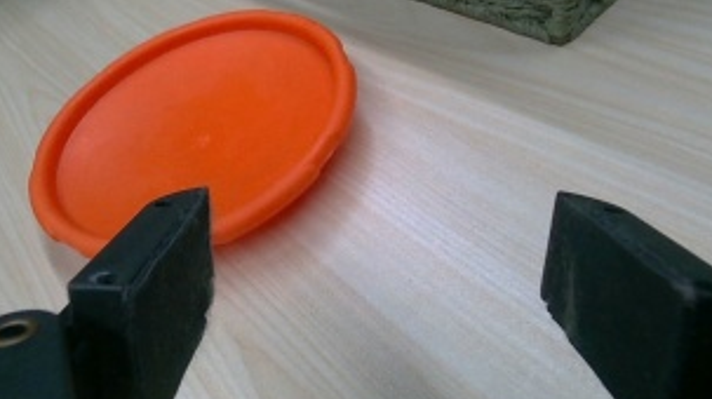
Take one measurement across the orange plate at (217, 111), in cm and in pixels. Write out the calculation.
Physical size ≈ 14.2 cm
Edge pixels: (39, 215), (348, 61)
Size in pixels = sqrt((348 - 39)^2 + (215 - 61)^2) = 345 px
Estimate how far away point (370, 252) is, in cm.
18.2
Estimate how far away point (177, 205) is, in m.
0.090
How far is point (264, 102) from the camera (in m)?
0.240
